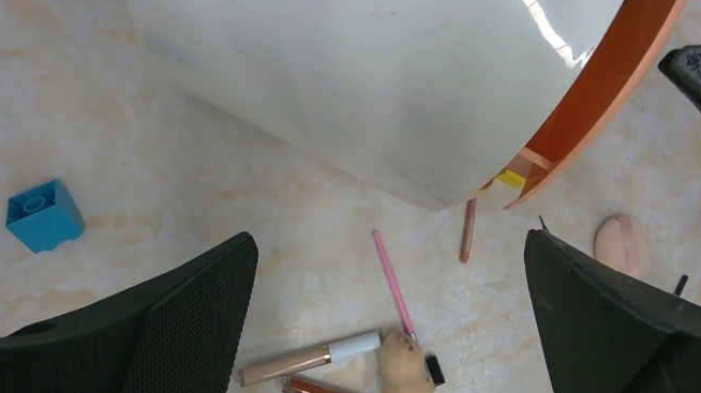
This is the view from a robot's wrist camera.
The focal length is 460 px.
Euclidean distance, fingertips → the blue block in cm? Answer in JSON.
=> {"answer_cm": 26.4}
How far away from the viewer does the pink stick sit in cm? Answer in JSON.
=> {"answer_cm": 37.4}
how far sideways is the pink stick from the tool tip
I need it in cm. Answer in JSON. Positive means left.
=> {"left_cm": 1.0}
